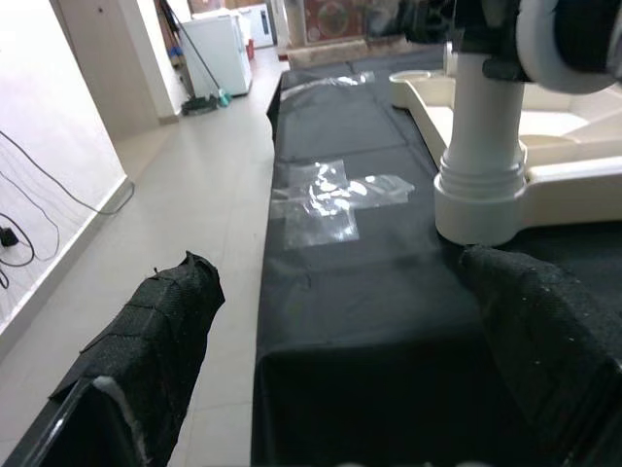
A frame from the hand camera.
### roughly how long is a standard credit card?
it's about 8.6 cm long.

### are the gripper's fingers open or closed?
they're open, with a wide gap between them.

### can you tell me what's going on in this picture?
a gripper with two black-wrapped fingers is over a long table covered in black, with clear plastic lying on it, a white robot arm on the right and a tiled floor on the left.

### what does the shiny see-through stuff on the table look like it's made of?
clear plastic

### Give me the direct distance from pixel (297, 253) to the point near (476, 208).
roughly 12.5 cm

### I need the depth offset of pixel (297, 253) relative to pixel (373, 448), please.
roughly 6.4 cm

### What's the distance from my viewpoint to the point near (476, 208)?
roughly 24.6 cm

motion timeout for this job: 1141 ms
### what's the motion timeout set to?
1141 ms

